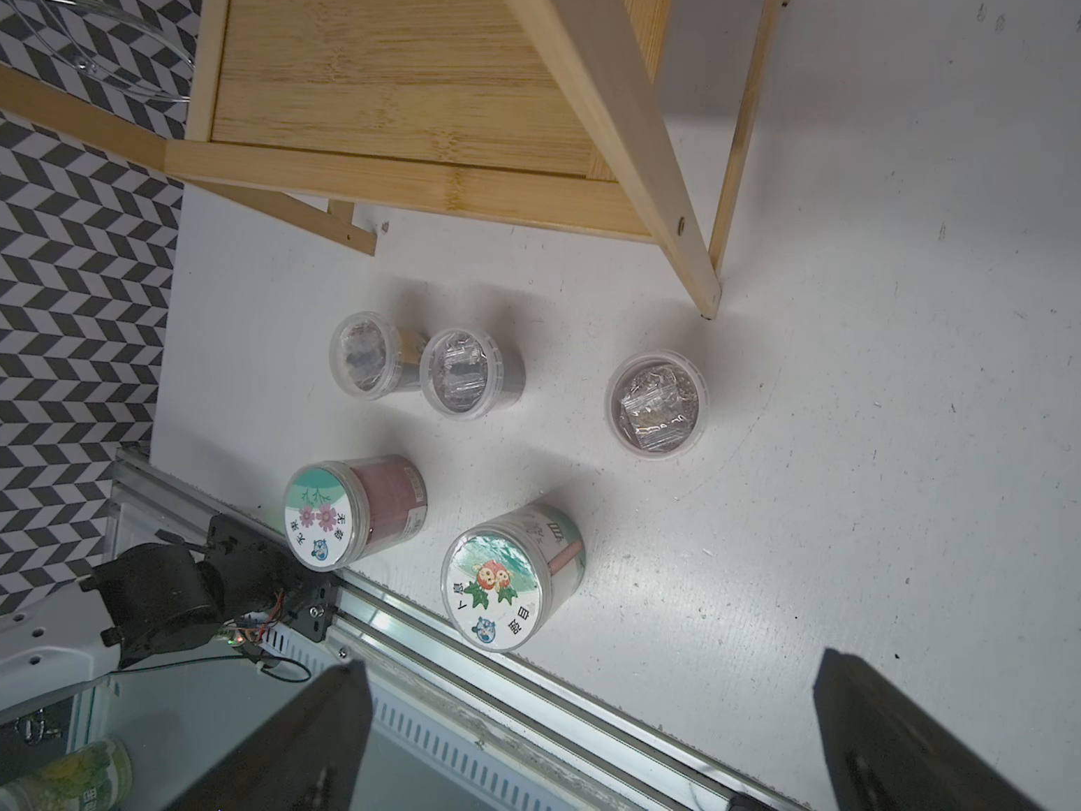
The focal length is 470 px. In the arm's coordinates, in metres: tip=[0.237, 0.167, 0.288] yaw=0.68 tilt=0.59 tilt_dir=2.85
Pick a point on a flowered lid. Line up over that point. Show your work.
Flowered lid: at (491, 585)
Spot straight below the gripper: (696, 492)
Offset right in the picture ≈ -0.129 m
Offset up in the picture ≈ -0.058 m
Picture right, in the arm's axes = (cos(yaw), sin(yaw)) = (cos(0.68), sin(0.68)) = (0.778, 0.629)
Picture up, in the arm's axes = (-sin(yaw), cos(yaw)) = (-0.629, 0.778)
Move = offset right × picture right + offset up × picture up = -0.129 × (0.778, 0.629) + (-0.058) × (-0.629, 0.778) = (-0.064, -0.126) m
Target = tip + move = (0.237, 0.167) + (-0.064, -0.126) = (0.173, 0.041) m
Length of the move = √((-0.064)² + (-0.126)²) = 0.141 m
Lined up already (within 0.02 m)? 0.141 ≥ 0.02, so no
